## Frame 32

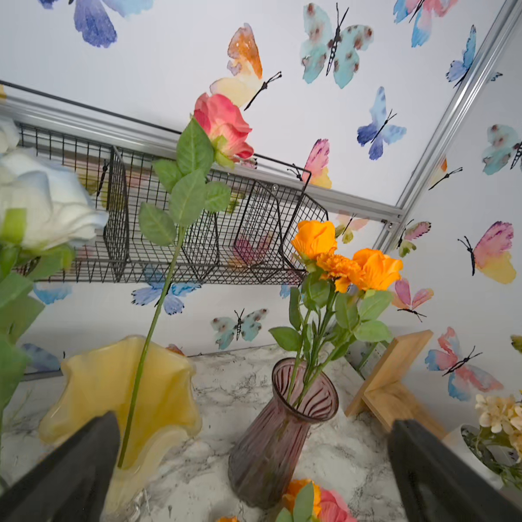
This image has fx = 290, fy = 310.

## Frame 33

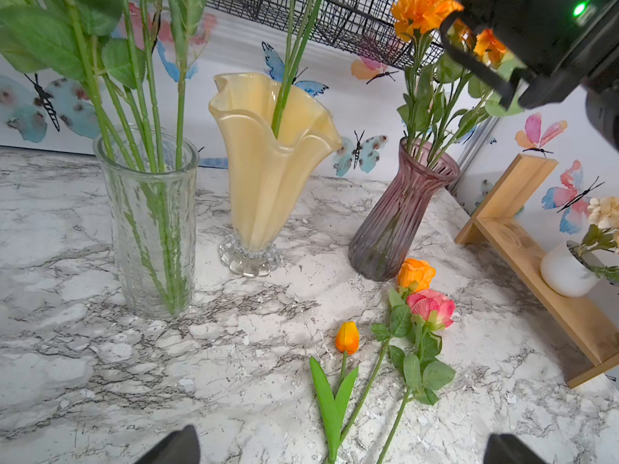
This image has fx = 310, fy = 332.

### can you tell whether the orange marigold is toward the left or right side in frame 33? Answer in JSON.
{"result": "right"}

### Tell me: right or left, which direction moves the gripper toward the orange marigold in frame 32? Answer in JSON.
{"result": "right"}

